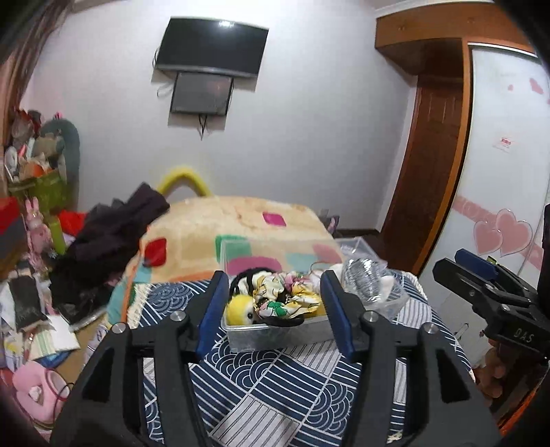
* **floral cloth (x, y):** (282, 297)
* **viewer distance to the blue wave-patterned cloth at (275, 388):** 192 mm.
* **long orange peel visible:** No.
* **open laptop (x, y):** Not in this picture.
